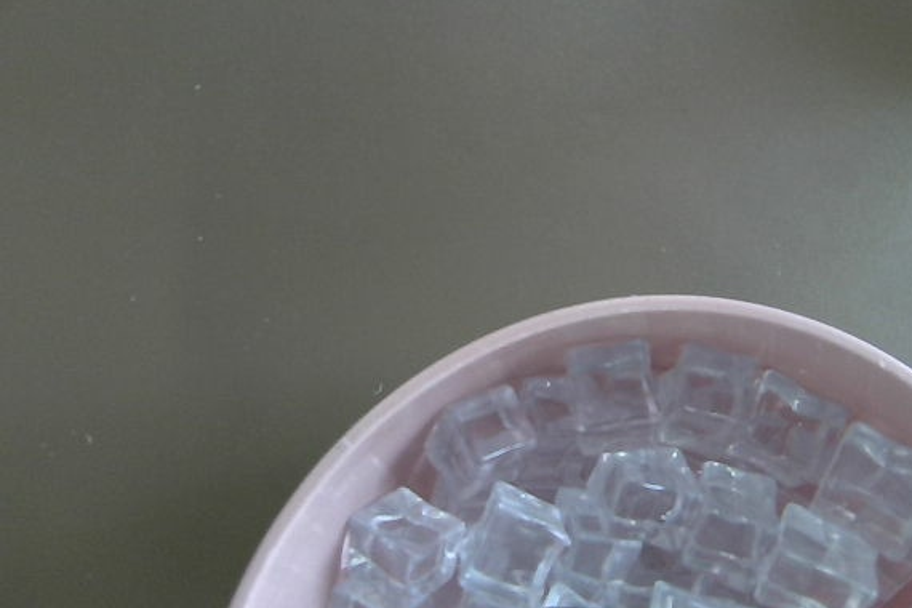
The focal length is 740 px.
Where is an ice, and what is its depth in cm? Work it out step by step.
Pixel: (880, 485)
Edge pixels: (859, 533), (902, 445)
Size in the image = √((902 - 859)² + (533 - 445)²) = 98 px
Actual size ≈ 2.5 cm
Depth = focal length · actual size / size in the image = 740 · 2.5 / 98 = 18.9 cm
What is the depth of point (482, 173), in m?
0.27
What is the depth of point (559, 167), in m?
0.27
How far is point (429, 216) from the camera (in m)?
0.26
